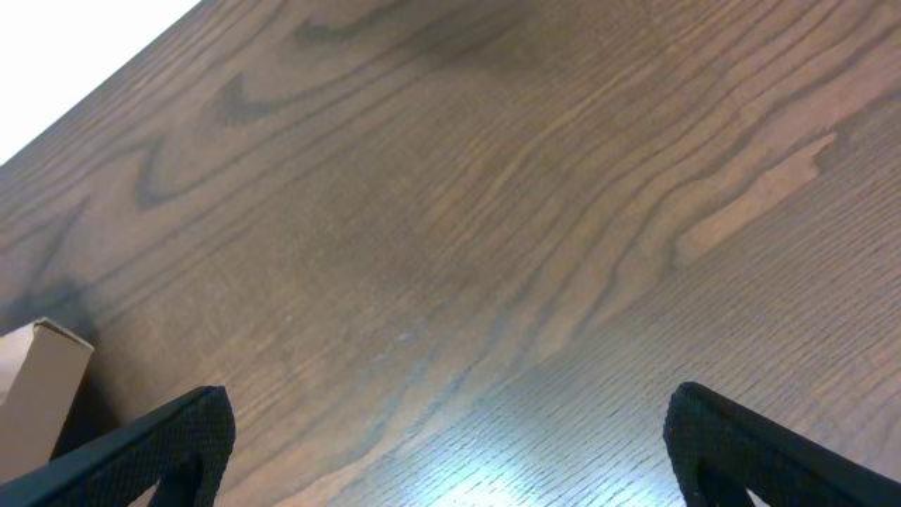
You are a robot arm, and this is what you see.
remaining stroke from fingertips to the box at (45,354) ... 17 centimetres.
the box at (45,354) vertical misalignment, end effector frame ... Down 12 centimetres.
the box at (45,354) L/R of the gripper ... Left.
